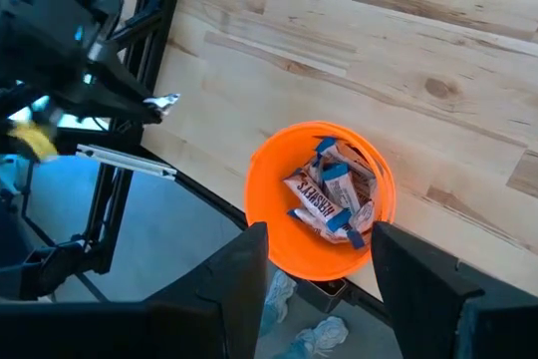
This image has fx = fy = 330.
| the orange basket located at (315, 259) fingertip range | 23.9 cm |
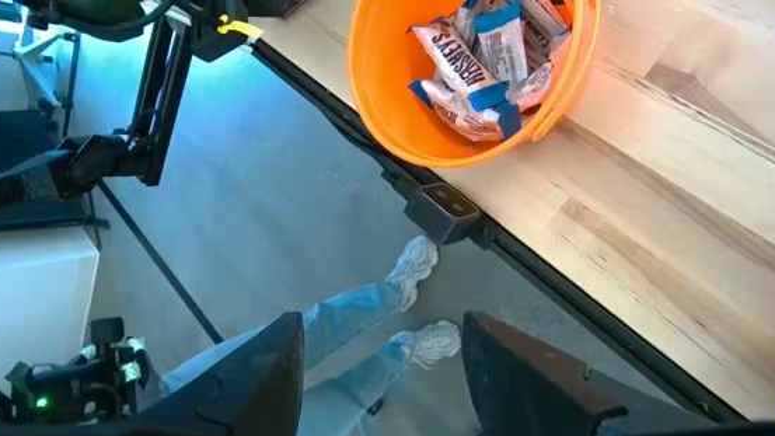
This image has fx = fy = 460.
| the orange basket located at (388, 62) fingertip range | 27.2 cm |
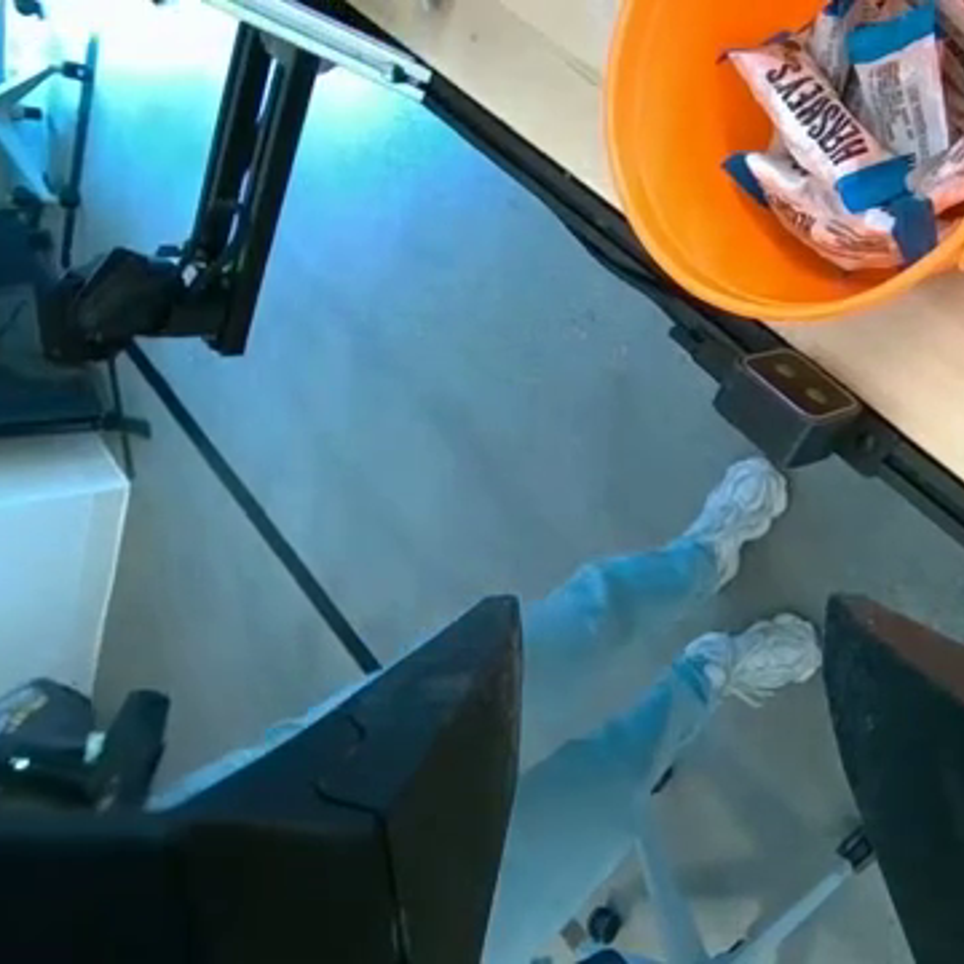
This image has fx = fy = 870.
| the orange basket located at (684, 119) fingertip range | 27.2 cm |
